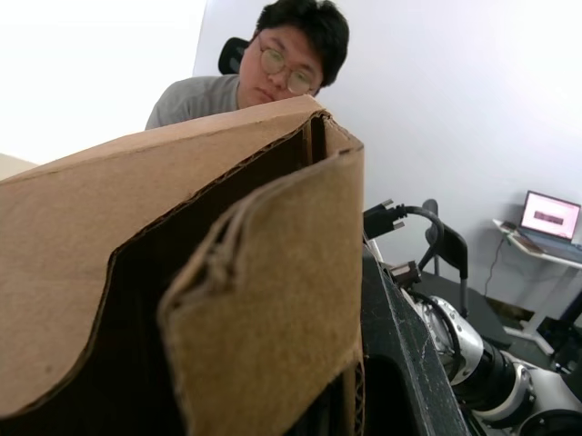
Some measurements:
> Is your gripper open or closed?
I can't tell, because my gripper's fingers aren't clearly visible in this view.
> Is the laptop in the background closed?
No, it's open.
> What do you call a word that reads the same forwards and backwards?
A word that reads the same in both directions is called a palindrome.
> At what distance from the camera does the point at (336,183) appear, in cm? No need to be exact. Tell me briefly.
I'd estimate 6 cm.
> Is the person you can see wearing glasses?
Yes, they are.
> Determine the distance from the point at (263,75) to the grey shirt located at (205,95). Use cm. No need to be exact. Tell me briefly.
18 cm
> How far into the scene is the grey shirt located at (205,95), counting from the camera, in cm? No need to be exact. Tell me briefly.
I'd say 86 cm.
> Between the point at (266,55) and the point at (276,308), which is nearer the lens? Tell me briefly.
The point at (276,308).
